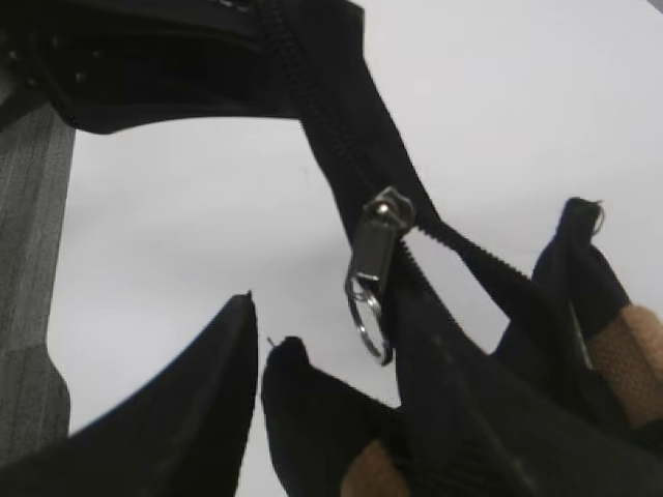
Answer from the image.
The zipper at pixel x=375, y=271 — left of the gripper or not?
no
